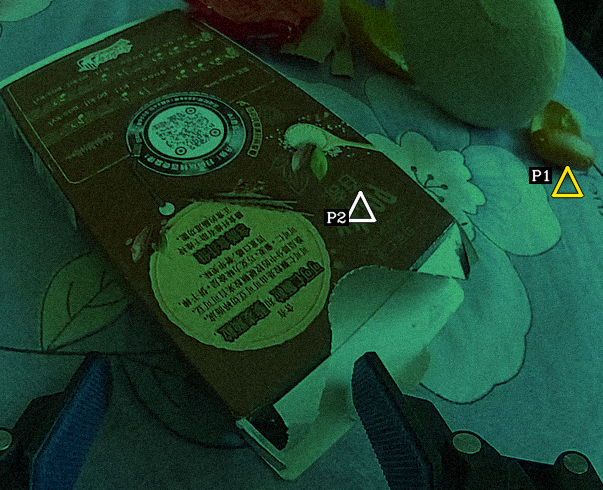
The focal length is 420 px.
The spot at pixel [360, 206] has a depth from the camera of 137 mm.
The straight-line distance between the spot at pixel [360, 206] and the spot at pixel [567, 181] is 169 mm.
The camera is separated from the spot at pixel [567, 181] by 217 mm.
